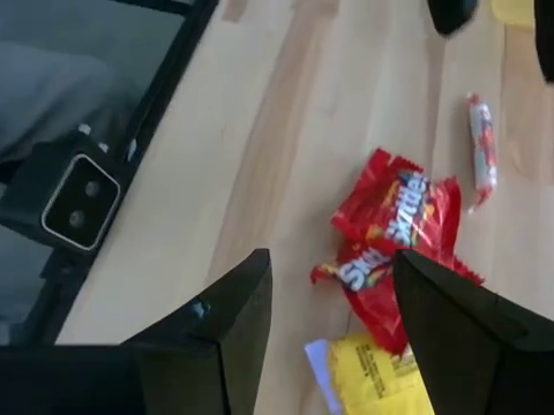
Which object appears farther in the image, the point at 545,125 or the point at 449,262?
the point at 545,125

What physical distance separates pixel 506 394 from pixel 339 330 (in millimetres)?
150

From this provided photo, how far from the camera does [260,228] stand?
230 millimetres

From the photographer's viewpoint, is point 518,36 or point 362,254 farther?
point 518,36

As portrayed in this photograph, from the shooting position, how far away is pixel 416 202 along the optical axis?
0.212m

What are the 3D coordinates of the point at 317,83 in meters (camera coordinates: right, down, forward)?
(0.030, -0.091, 0.274)

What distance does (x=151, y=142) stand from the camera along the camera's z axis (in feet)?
0.851

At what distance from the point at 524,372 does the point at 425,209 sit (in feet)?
0.547

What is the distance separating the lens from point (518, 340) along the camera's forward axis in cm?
5.7

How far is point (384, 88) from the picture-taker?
0.882 ft

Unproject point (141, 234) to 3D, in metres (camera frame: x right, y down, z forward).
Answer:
(-0.081, 0.016, 0.233)

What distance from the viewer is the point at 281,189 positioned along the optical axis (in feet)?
0.788

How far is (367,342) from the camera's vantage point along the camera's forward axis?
0.601ft

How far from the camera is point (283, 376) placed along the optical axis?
197 mm

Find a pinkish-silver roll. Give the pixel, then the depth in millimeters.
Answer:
(479, 146), 236 millimeters

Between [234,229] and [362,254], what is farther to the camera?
[234,229]

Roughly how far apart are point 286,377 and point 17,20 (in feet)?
5.727

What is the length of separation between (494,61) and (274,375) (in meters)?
0.273
